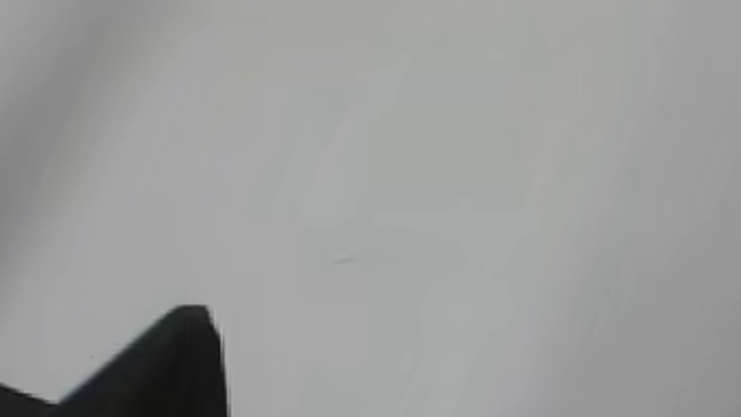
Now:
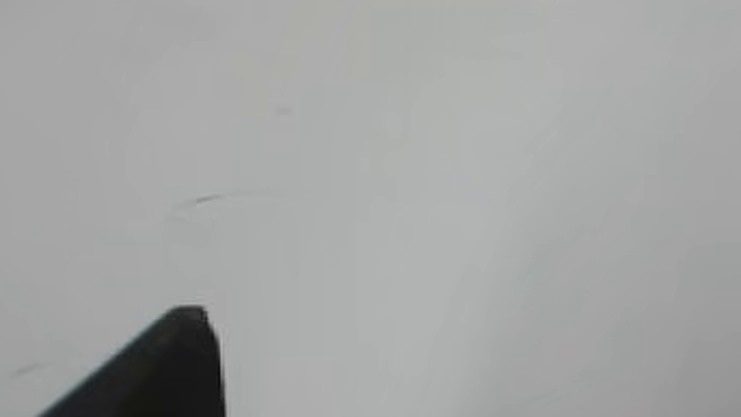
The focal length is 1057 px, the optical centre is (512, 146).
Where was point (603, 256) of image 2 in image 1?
[669, 358]
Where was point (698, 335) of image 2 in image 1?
out of view
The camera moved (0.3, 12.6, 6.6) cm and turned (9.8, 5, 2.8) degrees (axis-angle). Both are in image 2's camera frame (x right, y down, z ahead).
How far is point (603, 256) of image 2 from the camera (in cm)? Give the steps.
Same point in image 1: (669, 358)
Lens distortion: small
Corrected for the turn = (669, 358) rotated by (-9.8, -5, -2.8) degrees = (596, 545)
Shift in y = 545 − 256 = 289 px
Pixels from centre = 545 − 146 = 399 px
Depth = (focal length × move down − pixels from centre × move ahead) / shift = (1057 × 12.6 − 399 × 6.6) / 289 = (13318.2 − 2633.4) / 289 = 10684.8 / 289 = 37.0 cm
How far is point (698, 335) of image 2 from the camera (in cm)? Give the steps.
Same point in image 1: out of view, so can't triangulate
Depth by eye ≈ 35.2 cm
